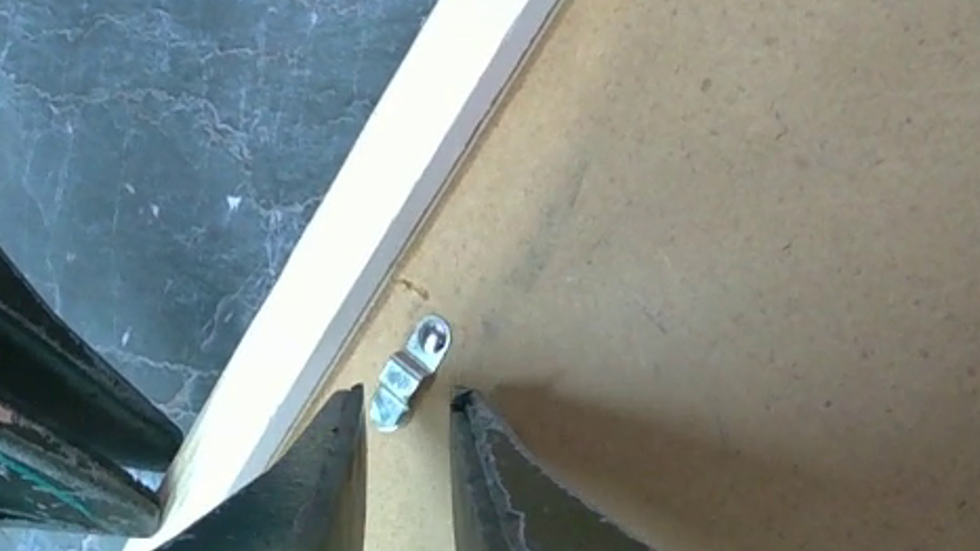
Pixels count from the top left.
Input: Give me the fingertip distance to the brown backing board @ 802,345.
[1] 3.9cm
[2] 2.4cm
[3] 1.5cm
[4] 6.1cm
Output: 4
